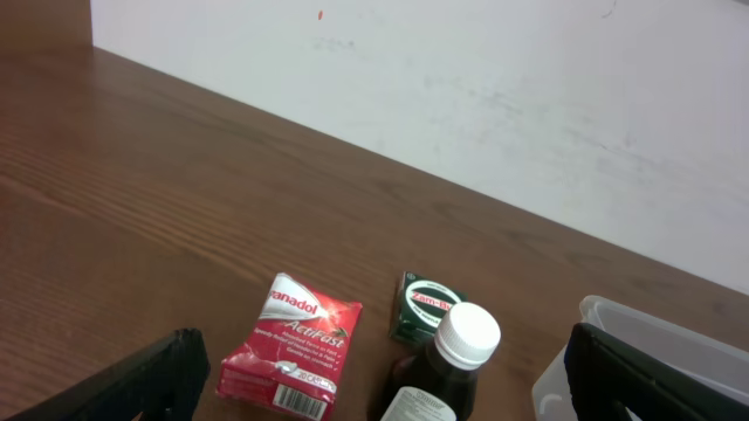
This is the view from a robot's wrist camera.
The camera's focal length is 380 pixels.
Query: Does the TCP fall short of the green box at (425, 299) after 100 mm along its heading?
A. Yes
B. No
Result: A. Yes
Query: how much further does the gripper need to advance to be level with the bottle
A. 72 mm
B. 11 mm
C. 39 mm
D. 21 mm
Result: A. 72 mm
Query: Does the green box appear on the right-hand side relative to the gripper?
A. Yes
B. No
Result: A. Yes
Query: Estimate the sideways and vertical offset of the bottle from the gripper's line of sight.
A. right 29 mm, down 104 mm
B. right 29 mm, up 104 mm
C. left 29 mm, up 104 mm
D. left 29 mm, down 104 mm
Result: A. right 29 mm, down 104 mm
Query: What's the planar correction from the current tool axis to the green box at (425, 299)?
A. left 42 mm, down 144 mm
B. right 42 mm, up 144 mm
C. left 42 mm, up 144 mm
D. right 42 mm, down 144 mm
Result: D. right 42 mm, down 144 mm
